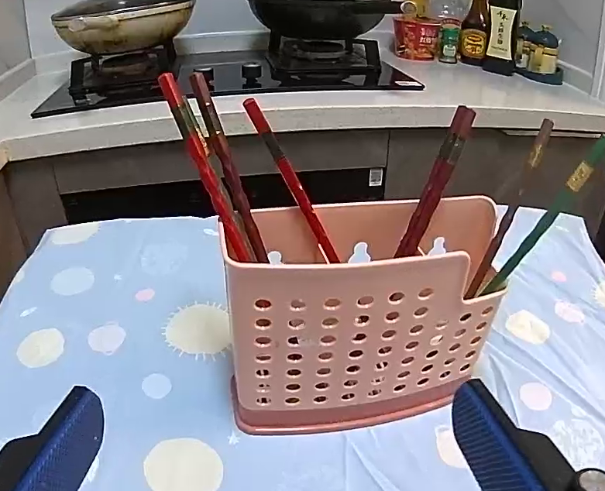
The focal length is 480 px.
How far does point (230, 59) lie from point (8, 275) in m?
0.703

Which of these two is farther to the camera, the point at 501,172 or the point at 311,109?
the point at 501,172

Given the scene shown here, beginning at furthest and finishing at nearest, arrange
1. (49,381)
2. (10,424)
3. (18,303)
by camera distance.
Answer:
1. (18,303)
2. (49,381)
3. (10,424)

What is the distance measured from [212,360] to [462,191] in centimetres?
71.2

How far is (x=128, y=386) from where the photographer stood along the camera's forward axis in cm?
34.7

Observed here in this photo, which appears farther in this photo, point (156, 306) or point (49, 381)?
point (156, 306)

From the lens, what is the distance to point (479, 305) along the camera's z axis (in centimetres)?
29.6

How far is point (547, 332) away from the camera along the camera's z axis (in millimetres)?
412

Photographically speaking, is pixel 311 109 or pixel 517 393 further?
pixel 311 109

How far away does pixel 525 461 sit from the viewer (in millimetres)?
79

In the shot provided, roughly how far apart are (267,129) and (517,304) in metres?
0.325

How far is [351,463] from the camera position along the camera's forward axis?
0.301 metres

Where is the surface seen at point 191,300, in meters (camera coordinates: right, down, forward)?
(-0.103, 0.051, 0.436)

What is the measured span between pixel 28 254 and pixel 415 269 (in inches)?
31.61

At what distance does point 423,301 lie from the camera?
0.907 feet

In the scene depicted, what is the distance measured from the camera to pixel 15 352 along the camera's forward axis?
0.363 m

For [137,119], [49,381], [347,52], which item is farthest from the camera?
[347,52]

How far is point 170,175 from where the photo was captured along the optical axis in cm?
79.2

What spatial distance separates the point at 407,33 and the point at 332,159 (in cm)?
55.8

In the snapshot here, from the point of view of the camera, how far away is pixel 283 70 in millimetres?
961

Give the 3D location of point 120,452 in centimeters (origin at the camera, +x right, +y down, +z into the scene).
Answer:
(-12.6, 14.6, 29.5)

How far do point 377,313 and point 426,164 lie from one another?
0.669 metres

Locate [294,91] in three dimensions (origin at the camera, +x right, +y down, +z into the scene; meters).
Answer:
(-0.012, -0.284, 0.852)
